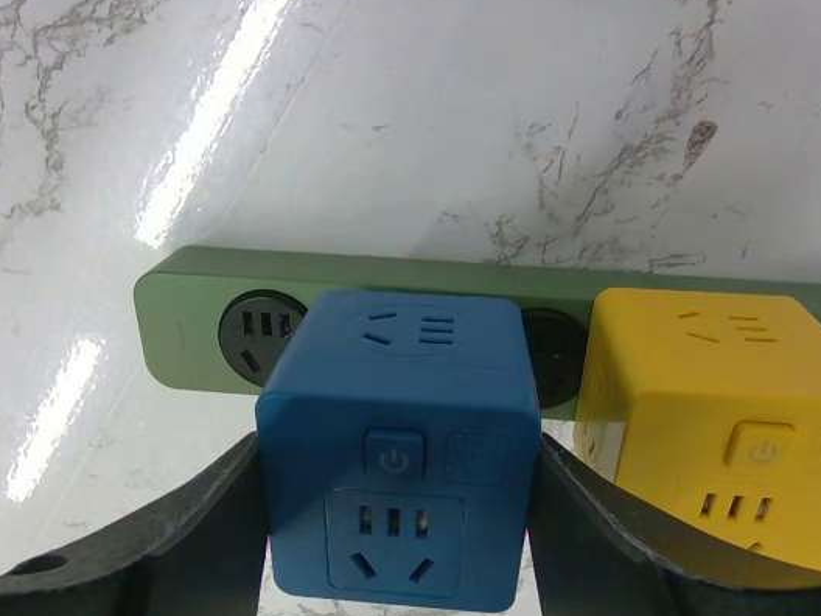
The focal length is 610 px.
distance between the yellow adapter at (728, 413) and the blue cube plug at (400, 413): 72 mm
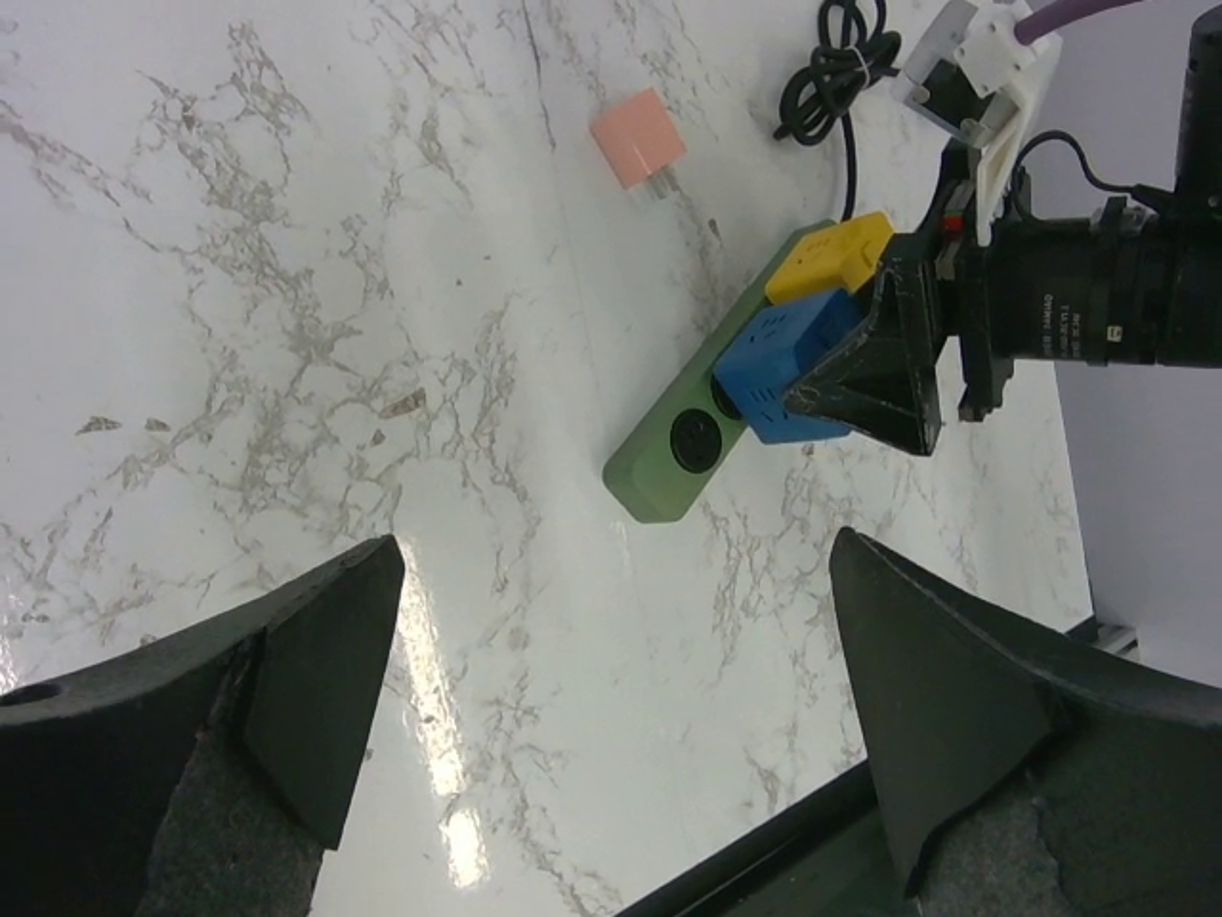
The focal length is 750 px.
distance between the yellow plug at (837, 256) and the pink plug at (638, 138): 132 mm
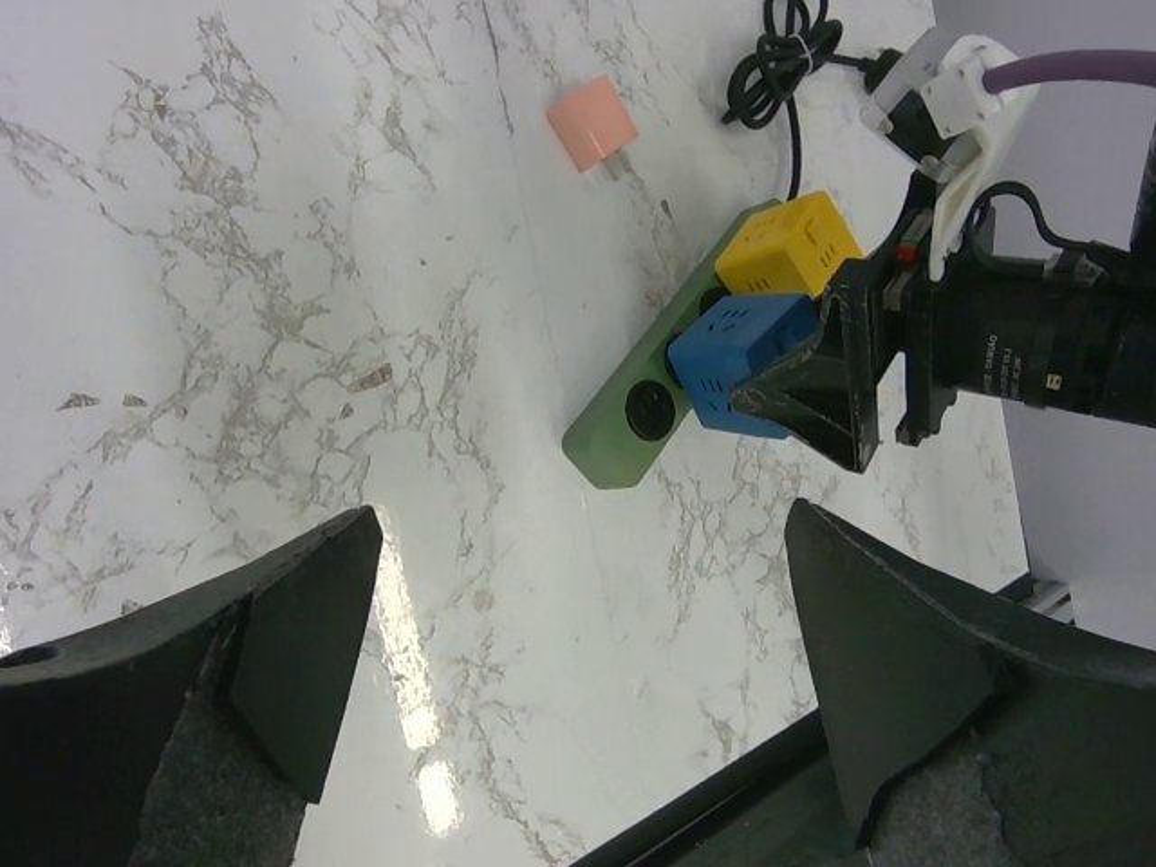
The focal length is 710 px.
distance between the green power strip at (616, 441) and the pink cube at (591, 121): 192 mm
